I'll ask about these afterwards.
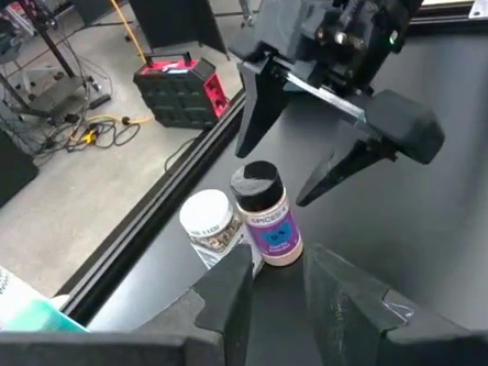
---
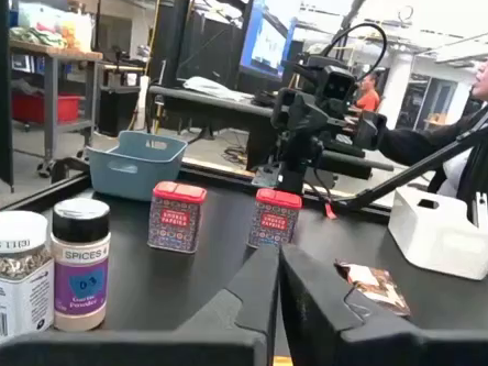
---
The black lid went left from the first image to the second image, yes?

Yes

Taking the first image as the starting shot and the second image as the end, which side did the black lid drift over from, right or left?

Right

